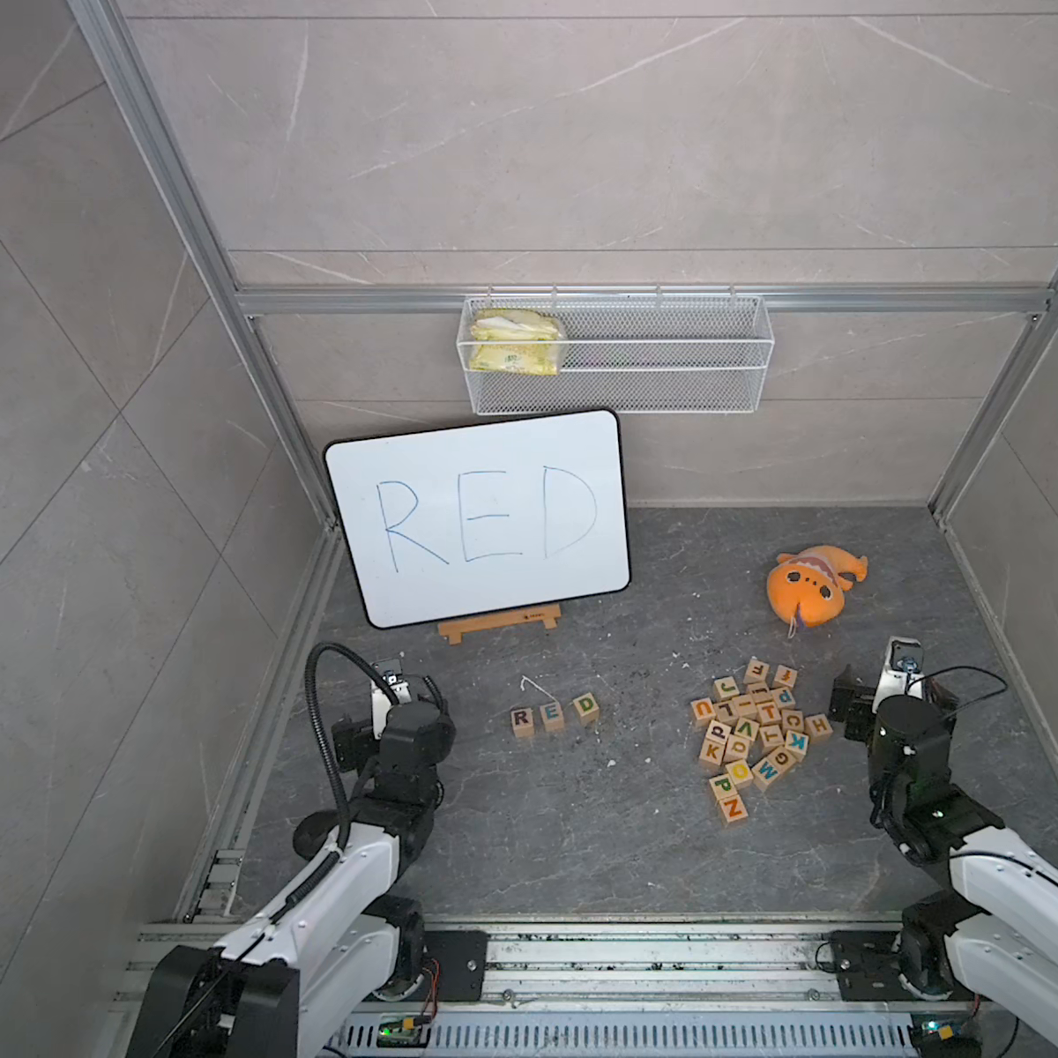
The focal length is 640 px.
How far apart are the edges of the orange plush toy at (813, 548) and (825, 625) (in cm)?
13.2
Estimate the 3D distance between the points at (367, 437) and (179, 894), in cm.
65.8
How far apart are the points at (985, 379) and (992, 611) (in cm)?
40.2
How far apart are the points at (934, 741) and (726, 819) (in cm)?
31.8
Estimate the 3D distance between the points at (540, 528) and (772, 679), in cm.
41.8
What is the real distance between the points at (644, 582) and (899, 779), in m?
0.554
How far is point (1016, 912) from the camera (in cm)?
53.9
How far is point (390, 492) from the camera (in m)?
0.914
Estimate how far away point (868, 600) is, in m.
1.098
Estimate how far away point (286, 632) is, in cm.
111.7
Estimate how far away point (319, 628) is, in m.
1.071
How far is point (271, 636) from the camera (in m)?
1.094
